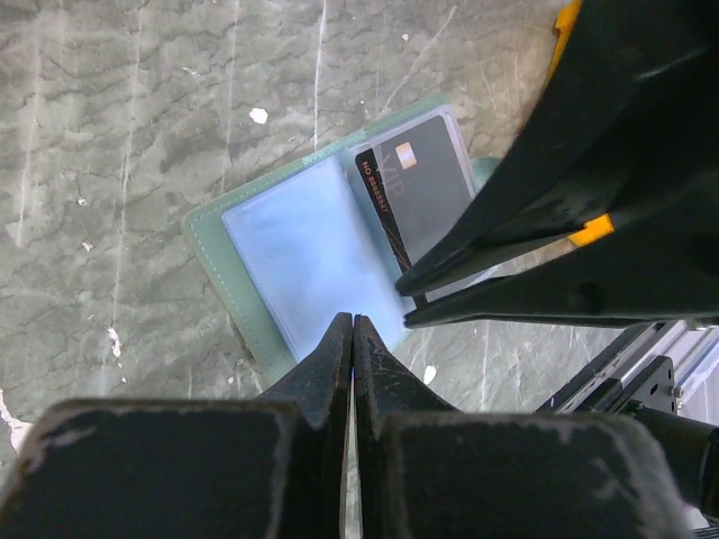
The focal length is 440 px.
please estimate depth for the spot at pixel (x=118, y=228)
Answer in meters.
Somewhere near 0.156m.
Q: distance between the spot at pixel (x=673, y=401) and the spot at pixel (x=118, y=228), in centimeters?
About 49.1cm apart.
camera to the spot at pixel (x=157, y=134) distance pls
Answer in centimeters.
The depth is 16.2cm.
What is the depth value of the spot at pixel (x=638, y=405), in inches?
Roughly 14.5in.
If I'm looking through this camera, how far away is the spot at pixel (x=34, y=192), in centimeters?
It's roughly 14.2cm from the lens.
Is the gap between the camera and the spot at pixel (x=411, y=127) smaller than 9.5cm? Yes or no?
no
